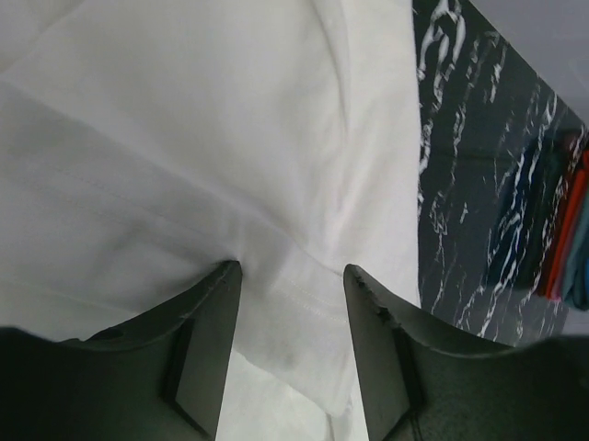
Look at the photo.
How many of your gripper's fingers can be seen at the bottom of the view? Two of my gripper's fingers can be seen.
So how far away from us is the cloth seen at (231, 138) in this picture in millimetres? 137 millimeters
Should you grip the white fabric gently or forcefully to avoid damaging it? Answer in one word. Gently
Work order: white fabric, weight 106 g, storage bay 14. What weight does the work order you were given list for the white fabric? 106 g
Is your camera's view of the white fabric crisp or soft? The view of the white fabric is soft and somewhat blurry.
